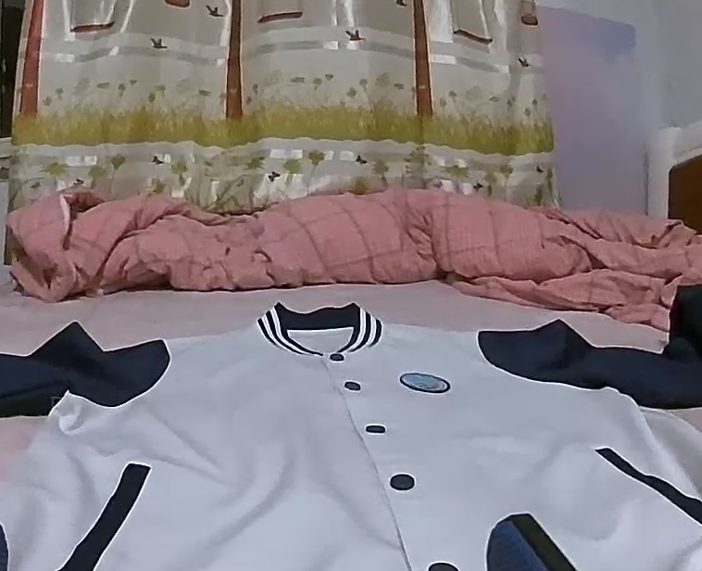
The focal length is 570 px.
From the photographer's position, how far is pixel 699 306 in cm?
70.7

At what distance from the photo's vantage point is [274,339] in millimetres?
773

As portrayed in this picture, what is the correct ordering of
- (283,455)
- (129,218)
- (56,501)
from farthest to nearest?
(129,218) → (283,455) → (56,501)

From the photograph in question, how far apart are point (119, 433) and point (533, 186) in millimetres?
1407

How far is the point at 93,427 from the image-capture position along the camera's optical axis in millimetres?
449

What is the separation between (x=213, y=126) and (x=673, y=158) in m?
1.403

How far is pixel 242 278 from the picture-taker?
1.146 meters

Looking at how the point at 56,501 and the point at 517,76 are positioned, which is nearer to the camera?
the point at 56,501

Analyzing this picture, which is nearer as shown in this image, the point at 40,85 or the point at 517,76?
the point at 40,85

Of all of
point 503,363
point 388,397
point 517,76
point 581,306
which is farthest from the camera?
point 517,76

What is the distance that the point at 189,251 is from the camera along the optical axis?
1141 millimetres

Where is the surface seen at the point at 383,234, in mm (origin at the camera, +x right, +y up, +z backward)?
(74, 113, -1257)

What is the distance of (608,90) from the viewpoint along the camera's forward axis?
1.638m

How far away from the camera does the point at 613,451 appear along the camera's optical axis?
0.457 m

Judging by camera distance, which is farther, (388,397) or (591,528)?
(388,397)

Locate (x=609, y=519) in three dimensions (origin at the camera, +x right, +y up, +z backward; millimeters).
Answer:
(185, -151, -340)

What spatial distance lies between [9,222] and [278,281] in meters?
0.595

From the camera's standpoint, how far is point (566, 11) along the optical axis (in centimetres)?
158.0

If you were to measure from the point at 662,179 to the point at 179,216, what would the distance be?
1.469 m

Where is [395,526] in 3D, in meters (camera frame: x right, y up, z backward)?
(0.032, -0.149, -0.335)

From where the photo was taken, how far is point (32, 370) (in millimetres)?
576

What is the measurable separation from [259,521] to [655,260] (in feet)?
3.214

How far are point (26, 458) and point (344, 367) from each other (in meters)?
0.395
